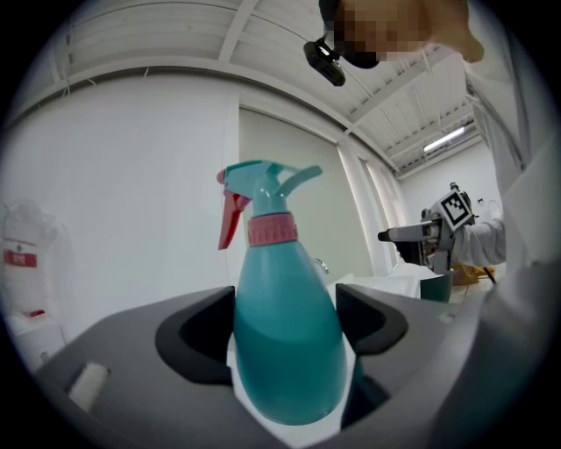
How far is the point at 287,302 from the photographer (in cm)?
7.2

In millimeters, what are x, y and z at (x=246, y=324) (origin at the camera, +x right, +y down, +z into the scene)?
(-24, 68, 74)

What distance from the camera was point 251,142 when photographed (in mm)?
939

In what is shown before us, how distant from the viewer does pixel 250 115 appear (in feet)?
3.31

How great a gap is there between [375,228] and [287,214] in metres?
1.80

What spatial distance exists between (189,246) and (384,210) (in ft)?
9.03

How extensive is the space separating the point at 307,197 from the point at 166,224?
0.99m

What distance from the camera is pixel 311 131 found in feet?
4.68

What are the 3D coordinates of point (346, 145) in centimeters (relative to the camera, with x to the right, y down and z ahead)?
(94.6, -115.0, 166.6)

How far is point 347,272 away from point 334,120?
1982mm

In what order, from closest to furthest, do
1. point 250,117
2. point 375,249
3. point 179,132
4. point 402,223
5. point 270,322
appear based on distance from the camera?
point 270,322
point 179,132
point 250,117
point 375,249
point 402,223

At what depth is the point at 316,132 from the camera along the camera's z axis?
146.7 cm

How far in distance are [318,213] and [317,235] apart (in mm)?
202

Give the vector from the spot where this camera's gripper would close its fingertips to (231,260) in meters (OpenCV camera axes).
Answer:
(-0.225, 0.105, 0.429)

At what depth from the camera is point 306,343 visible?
63 millimetres

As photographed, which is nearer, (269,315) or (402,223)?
(269,315)

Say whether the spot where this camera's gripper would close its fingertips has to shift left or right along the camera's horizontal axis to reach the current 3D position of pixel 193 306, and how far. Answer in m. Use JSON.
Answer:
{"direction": "left", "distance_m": 0.058}

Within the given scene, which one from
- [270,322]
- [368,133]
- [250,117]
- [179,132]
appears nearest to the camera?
[270,322]

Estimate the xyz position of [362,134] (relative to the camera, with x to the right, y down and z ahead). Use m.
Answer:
(1.344, -1.489, 1.771)

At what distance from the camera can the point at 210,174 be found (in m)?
0.58

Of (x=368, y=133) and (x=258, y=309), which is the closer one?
(x=258, y=309)

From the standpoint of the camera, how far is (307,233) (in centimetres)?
102.5

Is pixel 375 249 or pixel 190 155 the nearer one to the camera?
pixel 190 155

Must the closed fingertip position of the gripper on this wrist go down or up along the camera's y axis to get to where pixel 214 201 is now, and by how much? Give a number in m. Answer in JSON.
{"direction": "up", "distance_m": 0.154}

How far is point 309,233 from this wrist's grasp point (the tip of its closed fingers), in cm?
95.1

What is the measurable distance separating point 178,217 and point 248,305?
1.870 ft

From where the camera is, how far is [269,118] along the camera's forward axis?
44.22 inches
